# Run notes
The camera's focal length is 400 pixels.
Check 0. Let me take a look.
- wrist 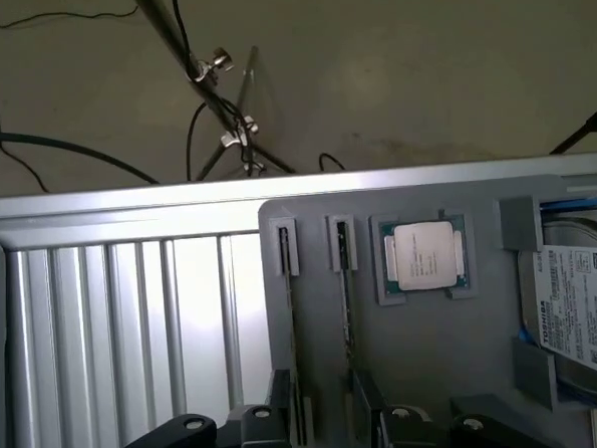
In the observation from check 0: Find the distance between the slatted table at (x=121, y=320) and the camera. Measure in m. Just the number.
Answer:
0.269
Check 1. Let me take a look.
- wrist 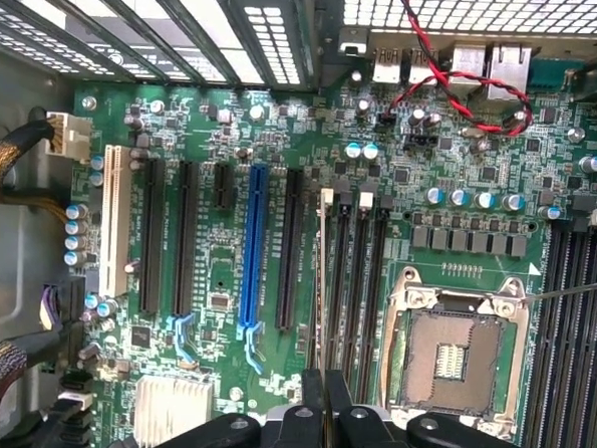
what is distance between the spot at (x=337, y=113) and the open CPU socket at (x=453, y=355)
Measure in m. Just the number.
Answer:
0.151
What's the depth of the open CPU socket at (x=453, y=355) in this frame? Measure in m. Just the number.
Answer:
0.223
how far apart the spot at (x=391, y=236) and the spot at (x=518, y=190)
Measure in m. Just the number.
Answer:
0.072
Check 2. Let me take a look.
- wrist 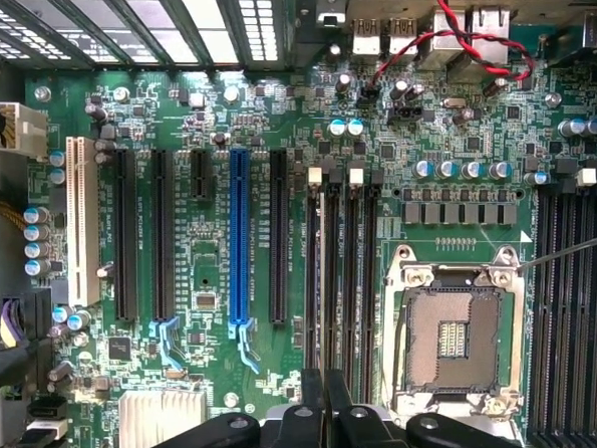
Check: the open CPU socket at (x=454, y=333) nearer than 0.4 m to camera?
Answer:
Yes
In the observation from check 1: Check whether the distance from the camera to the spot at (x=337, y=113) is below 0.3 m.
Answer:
Yes
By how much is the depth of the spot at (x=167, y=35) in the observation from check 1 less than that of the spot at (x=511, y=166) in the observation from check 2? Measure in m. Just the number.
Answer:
0.045
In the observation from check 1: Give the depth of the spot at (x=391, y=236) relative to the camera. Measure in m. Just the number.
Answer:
0.223
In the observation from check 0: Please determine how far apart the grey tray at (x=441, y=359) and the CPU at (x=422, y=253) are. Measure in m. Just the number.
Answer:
0.074
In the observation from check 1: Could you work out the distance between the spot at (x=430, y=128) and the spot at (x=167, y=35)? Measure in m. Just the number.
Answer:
0.140
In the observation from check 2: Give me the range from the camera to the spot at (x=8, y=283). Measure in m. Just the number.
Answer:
0.201
